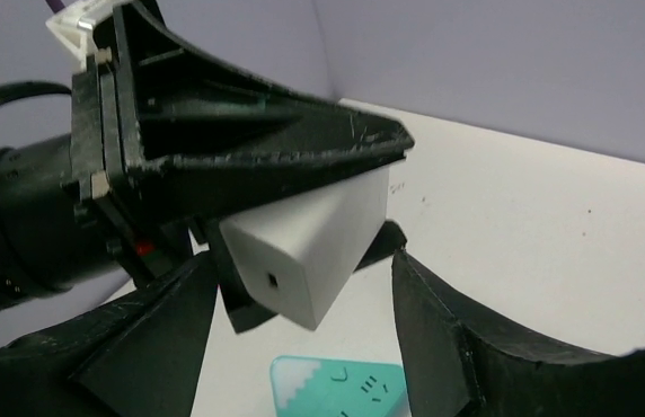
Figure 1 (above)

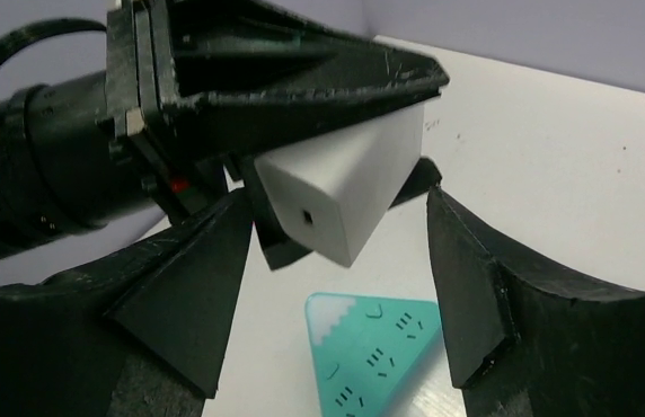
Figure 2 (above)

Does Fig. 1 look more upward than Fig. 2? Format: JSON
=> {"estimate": "yes"}
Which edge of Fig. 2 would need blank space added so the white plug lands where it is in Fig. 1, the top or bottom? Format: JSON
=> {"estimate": "top"}
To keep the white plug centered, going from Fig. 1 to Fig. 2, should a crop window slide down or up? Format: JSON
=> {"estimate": "up"}
